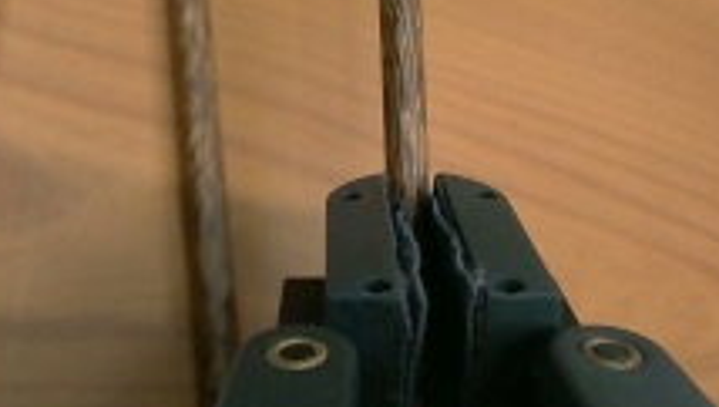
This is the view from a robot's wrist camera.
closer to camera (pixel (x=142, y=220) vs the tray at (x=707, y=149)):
Pixel (x=142, y=220)
